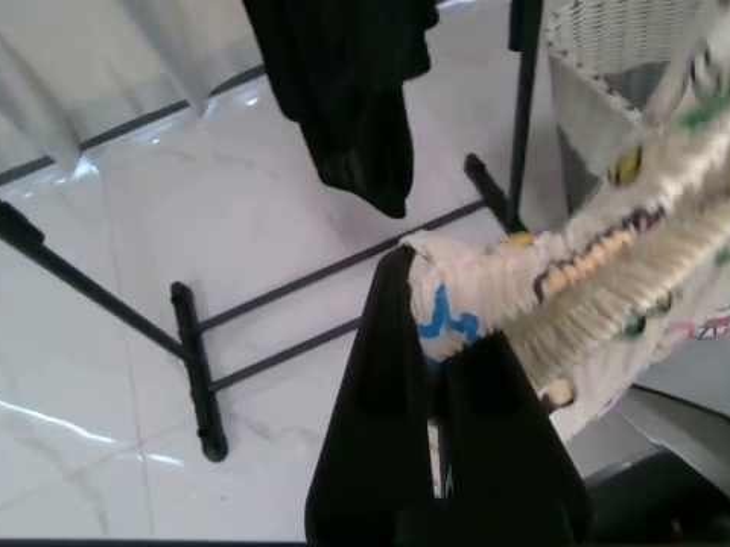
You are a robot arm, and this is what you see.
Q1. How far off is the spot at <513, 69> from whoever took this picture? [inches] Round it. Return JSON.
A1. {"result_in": 50}

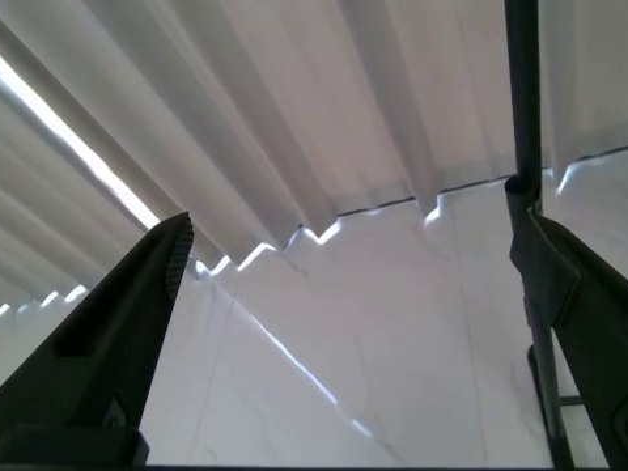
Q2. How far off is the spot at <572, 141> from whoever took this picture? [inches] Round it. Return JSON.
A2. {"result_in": 48}

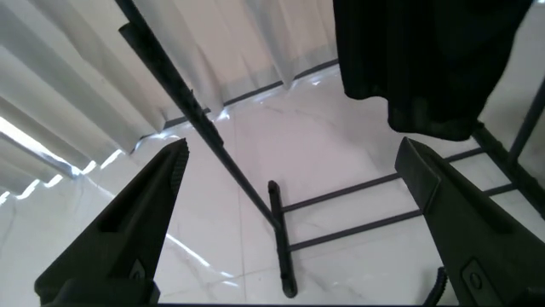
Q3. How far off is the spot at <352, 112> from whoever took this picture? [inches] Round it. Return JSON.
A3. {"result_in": 46}

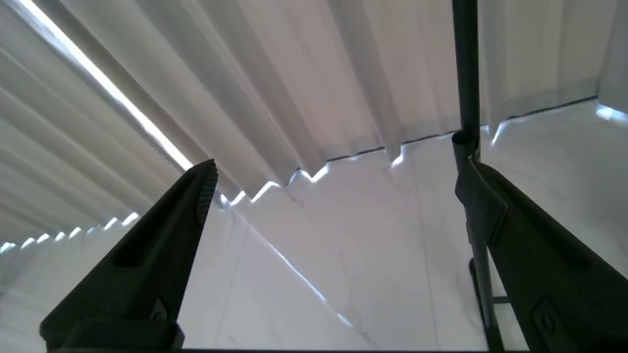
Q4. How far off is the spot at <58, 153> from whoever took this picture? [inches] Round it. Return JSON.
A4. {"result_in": 61}

